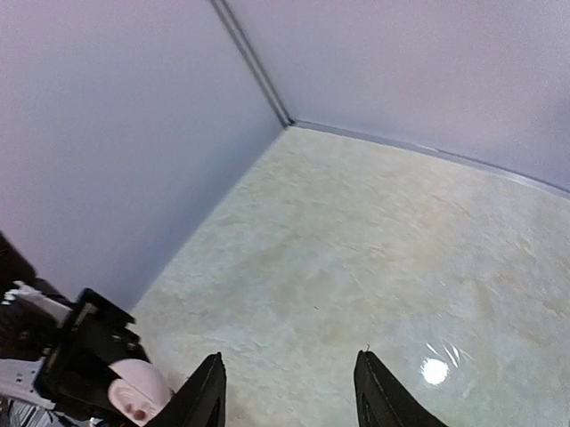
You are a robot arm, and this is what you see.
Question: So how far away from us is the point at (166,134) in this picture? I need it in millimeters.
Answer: 595 mm

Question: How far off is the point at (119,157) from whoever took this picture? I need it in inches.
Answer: 21.1 in

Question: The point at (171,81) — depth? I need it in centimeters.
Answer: 56.1 cm

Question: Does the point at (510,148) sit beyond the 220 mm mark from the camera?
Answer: yes

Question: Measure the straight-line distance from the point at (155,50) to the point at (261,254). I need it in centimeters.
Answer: 45.7 cm

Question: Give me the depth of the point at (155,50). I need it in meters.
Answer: 0.510 m

